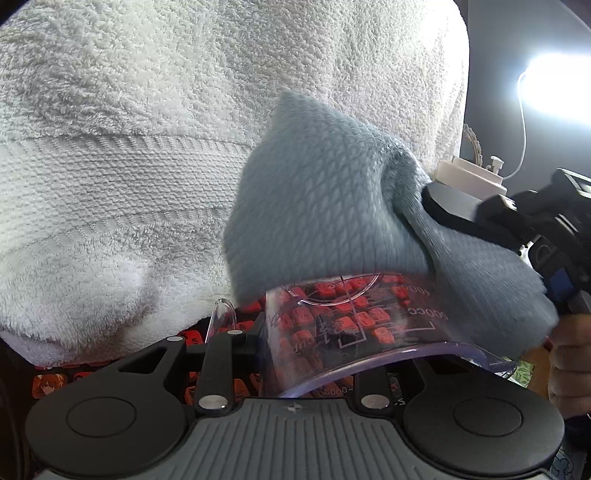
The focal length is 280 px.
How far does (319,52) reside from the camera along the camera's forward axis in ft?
0.48

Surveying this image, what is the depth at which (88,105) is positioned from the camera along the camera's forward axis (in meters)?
0.08

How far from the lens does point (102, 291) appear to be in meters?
0.11

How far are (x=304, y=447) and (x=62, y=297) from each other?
0.12 meters

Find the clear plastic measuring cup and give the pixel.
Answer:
[368, 324]

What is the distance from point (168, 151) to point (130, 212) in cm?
3.9

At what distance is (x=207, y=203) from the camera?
15.4cm

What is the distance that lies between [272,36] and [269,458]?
0.654ft

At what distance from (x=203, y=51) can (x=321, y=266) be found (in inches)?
5.62

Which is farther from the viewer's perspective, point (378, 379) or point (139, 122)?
point (139, 122)

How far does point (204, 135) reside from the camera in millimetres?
142

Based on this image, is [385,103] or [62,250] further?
[385,103]

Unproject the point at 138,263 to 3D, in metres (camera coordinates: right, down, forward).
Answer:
(-0.080, 0.005, 0.123)

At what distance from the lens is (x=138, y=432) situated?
0.147 ft

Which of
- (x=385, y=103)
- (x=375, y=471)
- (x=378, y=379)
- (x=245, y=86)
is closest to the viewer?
(x=375, y=471)

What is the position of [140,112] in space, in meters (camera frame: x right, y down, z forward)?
(-0.073, -0.066, 0.102)

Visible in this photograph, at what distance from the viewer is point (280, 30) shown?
0.13m

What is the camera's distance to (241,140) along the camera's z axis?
15.8 cm
